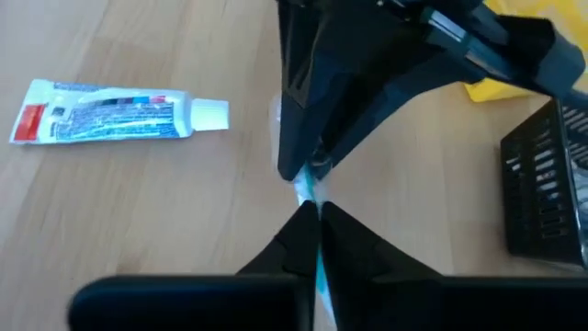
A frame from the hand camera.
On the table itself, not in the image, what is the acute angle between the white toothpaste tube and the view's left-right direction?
1 degree
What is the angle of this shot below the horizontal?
65 degrees
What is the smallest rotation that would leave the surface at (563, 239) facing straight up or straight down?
81 degrees
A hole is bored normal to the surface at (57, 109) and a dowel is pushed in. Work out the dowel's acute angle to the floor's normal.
11 degrees
